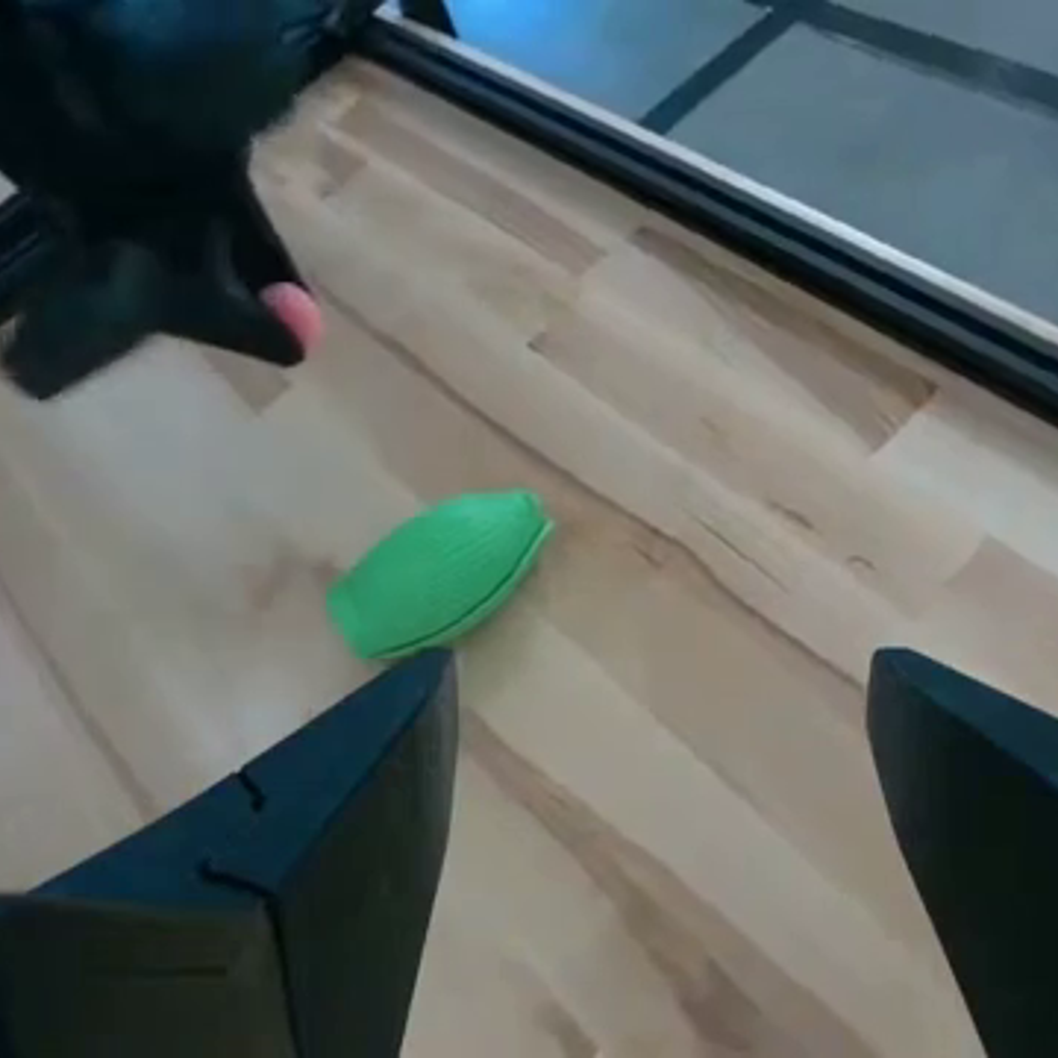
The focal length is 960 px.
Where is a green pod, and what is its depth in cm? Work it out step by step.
Position in the image: (436, 577)
Opposite edges: (341, 634), (542, 513)
Size in pixels = sqrt((542 - 341)^2 + (634 - 513)^2) = 235 px
True size ≈ 8.8 cm
Distance = focal length * true size / size in pixels = 960 * 8.8 / 235 = 35.9 cm
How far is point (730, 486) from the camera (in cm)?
38.8
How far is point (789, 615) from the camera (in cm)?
35.4
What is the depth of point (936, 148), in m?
1.69
